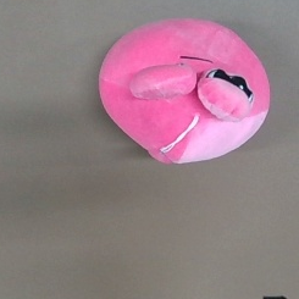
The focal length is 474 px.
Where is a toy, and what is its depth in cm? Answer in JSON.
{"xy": [183, 90], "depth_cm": 42.8}
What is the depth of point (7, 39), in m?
0.60
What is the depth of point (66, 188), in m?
0.64
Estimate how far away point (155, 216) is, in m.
0.65
